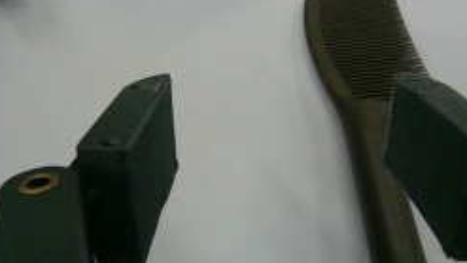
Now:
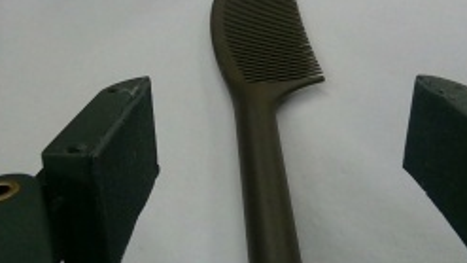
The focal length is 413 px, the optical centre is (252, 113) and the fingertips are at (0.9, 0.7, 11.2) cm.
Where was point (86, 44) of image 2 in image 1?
[165, 40]
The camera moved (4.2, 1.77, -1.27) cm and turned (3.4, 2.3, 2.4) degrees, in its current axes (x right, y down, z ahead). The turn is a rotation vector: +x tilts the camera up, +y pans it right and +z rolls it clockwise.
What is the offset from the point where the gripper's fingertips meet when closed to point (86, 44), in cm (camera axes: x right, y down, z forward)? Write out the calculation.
Match in image 1: (165, 40)
Lens distortion: small
Without the rotation = (165, 40) rotated by (-3.4, -2.3, -2.4) degrees = (146, 69)
Shift in x = 146 - 86 = 60 px
Pixels from centre = 146 - 252 = -106 px
Depth = (focal length * move right - pixels from centre * move ahead) / shift = (413 * 4.2 - (-106) * (-1.27)) / 60 = (1734.6 - 134.62) / 60 = 1599.98 / 60 = 26.7 cm
Right of the camera = (x - centre x) * depth / focal length = (86 - 252) * 26.7 / 413 = -10.7 cm
Down from the camera = (y - centre y) * depth / focal length = (44 - 113) * 26.7 / 413 = -4.5 cm
From the fingertips = (right, down, depth) - fingertips = (-10.7, -4.5, 26.7) - (0.9, 0.7, 11.2) = (-11.6, -5.2, 15.5) cm
Between the fingers? no
